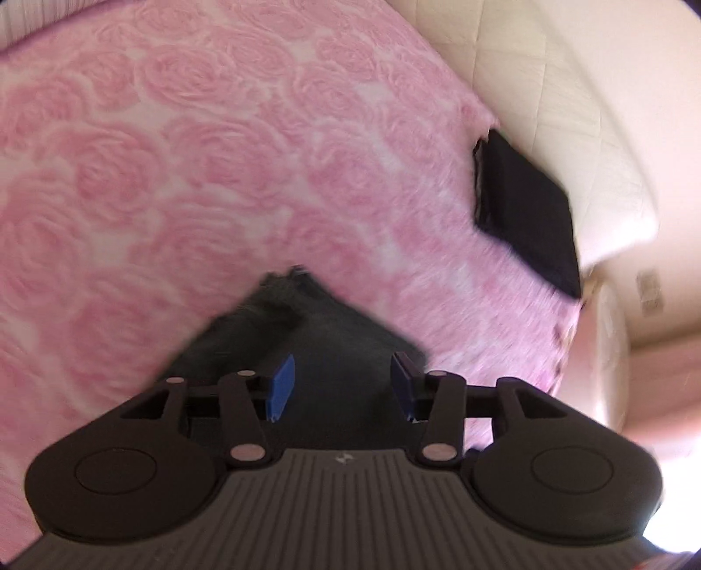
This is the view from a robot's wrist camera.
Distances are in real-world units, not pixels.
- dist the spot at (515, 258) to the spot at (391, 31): 21.2 in
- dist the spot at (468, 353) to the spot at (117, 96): 21.1 in
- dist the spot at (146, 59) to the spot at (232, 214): 9.7 in
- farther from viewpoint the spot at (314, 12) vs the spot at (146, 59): The spot at (314, 12)
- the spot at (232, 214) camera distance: 11.9 in
